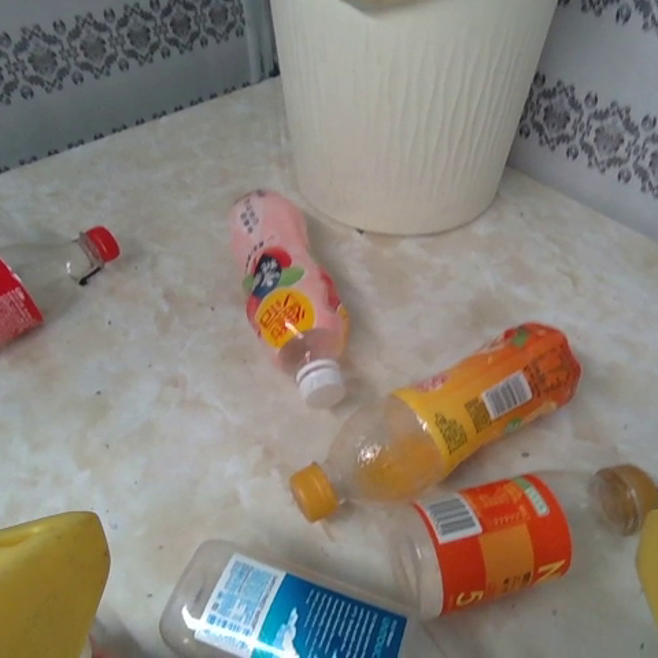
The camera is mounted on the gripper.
Operator: After a left-right flip of the image, is the pink bottle seen at (x=281, y=288) to the right or left of the orange-labelled bottle seen at (x=494, y=543)?
Options: left | right
Robot: right
Operator: If a gradient fades the image to black at its top edge, which of the pink bottle seen at (x=281, y=288) or the orange bottle seen at (x=459, y=420) would be dimmed more?
Options: the orange bottle | the pink bottle
Robot: the pink bottle
Operator: If a detector's box for the orange bottle seen at (x=459, y=420) landed squarely on the pink bottle seen at (x=281, y=288), is the box displaced to the left or right of where it belongs?
Options: left | right
Robot: left
Operator: If the image is revealed gradually from the bottom up, which of the orange-labelled bottle seen at (x=494, y=543) or the pink bottle seen at (x=281, y=288) appears last?
Options: the pink bottle | the orange-labelled bottle
Robot: the pink bottle
Operator: Suppose a leash fixed at the camera lets a toy go as far as the pink bottle seen at (x=281, y=288) at most. Could the toy get to the blue-labelled bottle seen at (x=295, y=617)?
Options: no | yes
Robot: yes
Operator: Would moving the blue-labelled bottle seen at (x=295, y=617) rightward in the camera view bring it horizontally closer to the orange-labelled bottle seen at (x=494, y=543)?
Options: yes | no
Robot: yes
